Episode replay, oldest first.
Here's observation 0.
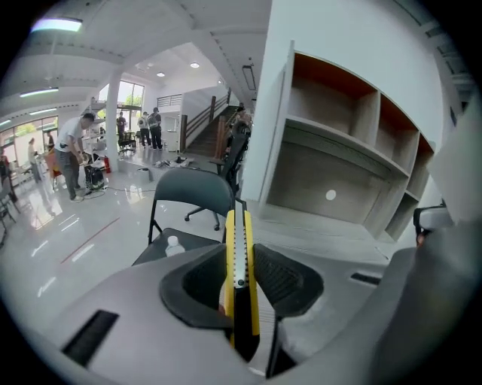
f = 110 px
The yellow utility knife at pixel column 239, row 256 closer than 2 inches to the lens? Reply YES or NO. NO
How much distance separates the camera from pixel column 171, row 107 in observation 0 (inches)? 120.8 inches
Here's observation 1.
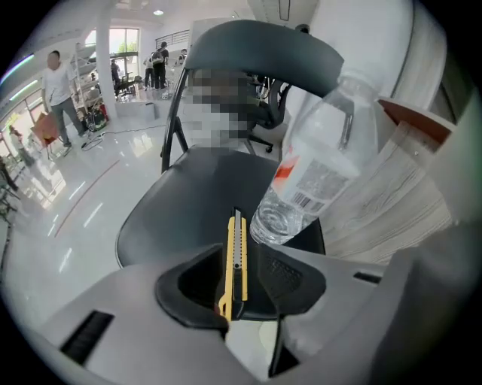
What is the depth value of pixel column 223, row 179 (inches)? 10.3 inches
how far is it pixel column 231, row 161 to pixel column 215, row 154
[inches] 2.2 inches
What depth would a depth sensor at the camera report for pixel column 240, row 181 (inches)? 10.6 inches
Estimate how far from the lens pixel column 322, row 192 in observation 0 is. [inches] 16.8 inches
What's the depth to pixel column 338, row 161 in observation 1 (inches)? 2.4 inches
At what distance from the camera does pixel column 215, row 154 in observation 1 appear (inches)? 13.0 inches
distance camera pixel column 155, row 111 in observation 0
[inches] 117.0 inches
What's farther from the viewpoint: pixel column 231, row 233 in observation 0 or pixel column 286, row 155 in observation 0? pixel column 286, row 155 in observation 0
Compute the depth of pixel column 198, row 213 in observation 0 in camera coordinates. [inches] 56.2 inches
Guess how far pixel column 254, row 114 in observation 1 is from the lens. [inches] 27.9 inches
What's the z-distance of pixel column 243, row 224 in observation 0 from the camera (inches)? 4.5 inches
